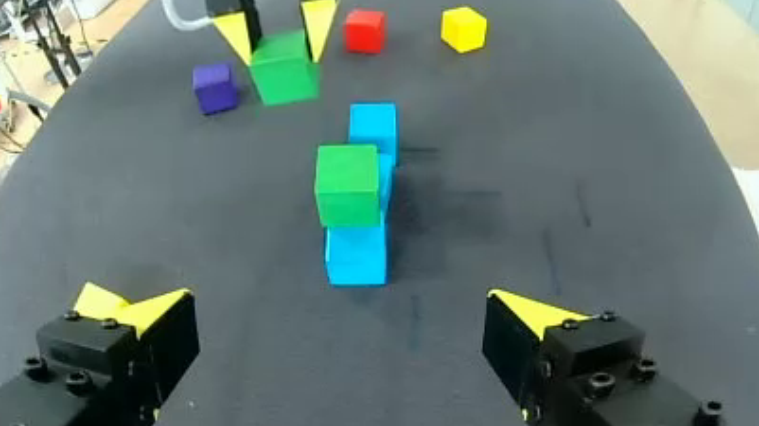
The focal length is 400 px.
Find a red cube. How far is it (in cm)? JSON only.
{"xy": [366, 23], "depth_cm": 34.4}
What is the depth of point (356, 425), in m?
0.158
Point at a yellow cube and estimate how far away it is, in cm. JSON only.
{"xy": [462, 29], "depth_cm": 34.3}
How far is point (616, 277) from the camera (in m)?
0.197
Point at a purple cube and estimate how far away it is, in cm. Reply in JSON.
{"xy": [214, 86], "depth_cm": 30.0}
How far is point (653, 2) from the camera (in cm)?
221.7
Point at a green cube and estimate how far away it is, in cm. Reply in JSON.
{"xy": [349, 169], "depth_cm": 19.0}
